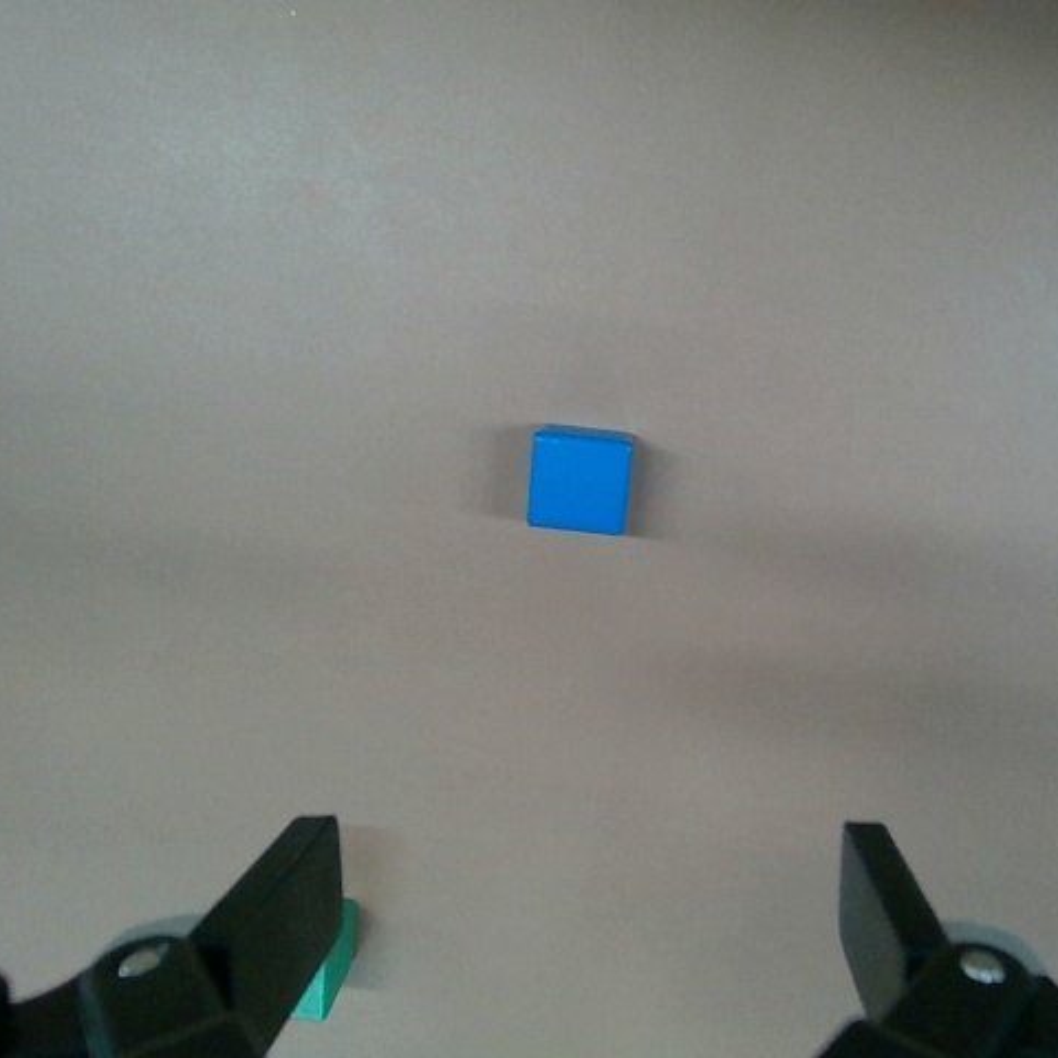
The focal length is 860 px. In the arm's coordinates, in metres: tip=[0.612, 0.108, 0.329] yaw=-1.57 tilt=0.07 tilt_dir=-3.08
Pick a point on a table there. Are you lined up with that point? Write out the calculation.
Table there: at (583, 918)
Going straight down, the gripper lands at: (628, 529)
Gap right in the image ≈ -0.033 m
Gap up in the image ≈ -0.256 m
Image right, in the arm's axes = (cos(yaw), sin(yaw)) = (cos(-1.57), sin(-1.57)) = (0.001, -1.000)
Image up, in the arm's axes = (-sin(yaw), cos(yaw)) = (1.000, 0.001)
Move = gap right · image right + gap up · image up = -0.033 · (0.001, -1.000) + (-0.256) · (1.000, 0.001) = (-0.256, 0.033) m
Target = tip + move = (0.612, 0.108) + (-0.256, 0.033) = (0.356, 0.141) m
Distance to move = √((-0.256)² + 0.033²) = 0.258 m
Lined up (within 0.02 m)? 0.258 ≥ 0.02, so no
